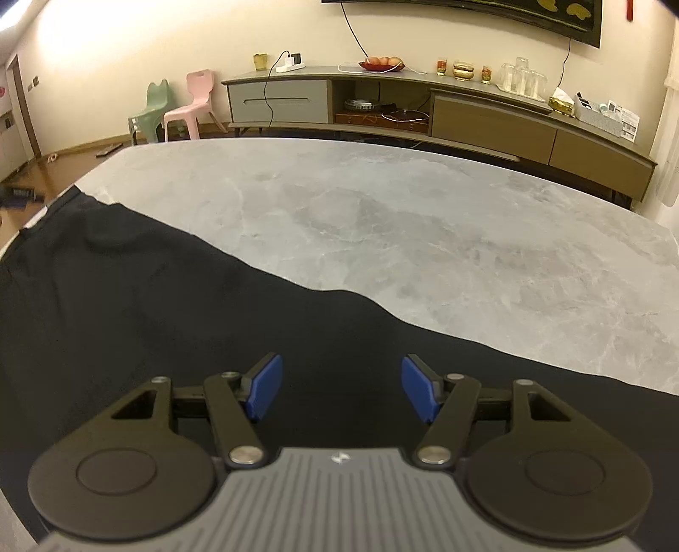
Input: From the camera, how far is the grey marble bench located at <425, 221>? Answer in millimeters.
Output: It's about 318 millimeters away.
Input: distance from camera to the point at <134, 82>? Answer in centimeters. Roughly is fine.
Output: Estimated at 196 centimeters.
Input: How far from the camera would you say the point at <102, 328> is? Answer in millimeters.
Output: Its depth is about 216 millimeters.
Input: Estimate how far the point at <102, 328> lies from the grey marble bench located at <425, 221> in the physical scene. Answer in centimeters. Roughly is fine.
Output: roughly 32 centimeters
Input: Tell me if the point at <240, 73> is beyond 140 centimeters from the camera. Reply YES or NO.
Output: YES
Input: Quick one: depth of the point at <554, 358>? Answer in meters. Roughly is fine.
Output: Roughly 0.20 meters from the viewpoint.
